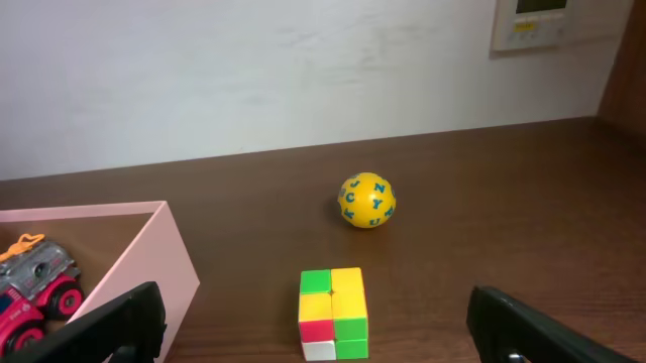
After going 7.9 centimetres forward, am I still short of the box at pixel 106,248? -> yep
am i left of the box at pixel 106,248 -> nope
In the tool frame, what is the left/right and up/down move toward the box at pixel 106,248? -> left 20.1 centimetres / down 11.3 centimetres
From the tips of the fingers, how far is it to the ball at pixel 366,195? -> 26.7 centimetres
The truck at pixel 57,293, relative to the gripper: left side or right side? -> left
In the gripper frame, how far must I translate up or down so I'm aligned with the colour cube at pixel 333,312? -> down 11.2 centimetres
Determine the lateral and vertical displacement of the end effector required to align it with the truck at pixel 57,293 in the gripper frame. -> left 23.0 centimetres / down 13.7 centimetres
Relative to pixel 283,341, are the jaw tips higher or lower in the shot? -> higher
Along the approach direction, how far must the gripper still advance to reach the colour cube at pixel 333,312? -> 10.2 centimetres
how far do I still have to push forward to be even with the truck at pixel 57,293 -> 14.3 centimetres
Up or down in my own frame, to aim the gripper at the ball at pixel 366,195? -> down
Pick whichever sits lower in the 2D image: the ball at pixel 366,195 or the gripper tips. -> the gripper tips
